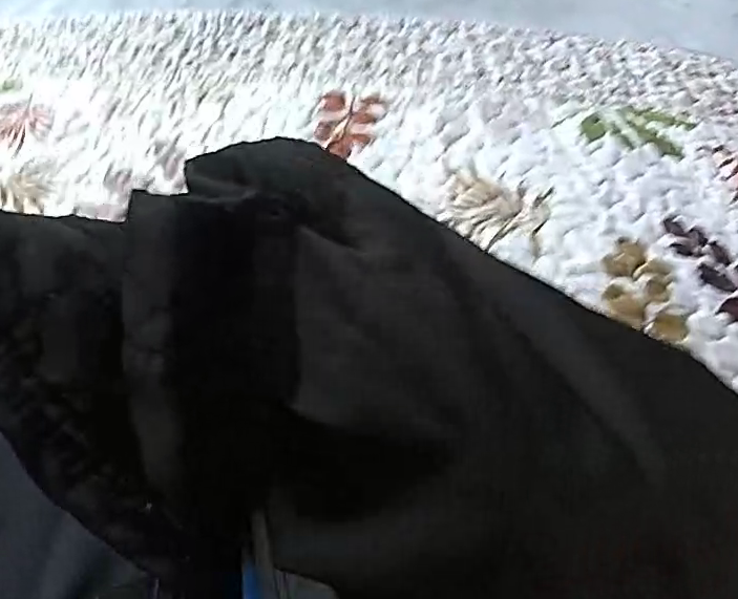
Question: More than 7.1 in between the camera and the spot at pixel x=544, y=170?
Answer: Yes.

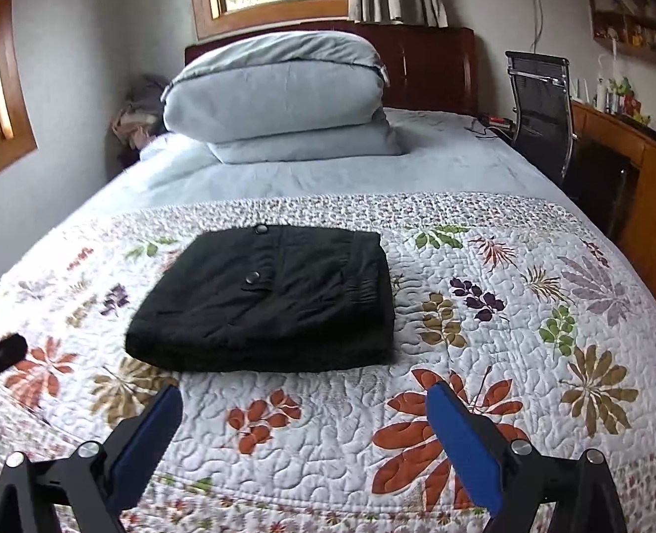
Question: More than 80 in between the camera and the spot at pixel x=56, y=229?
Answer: No.

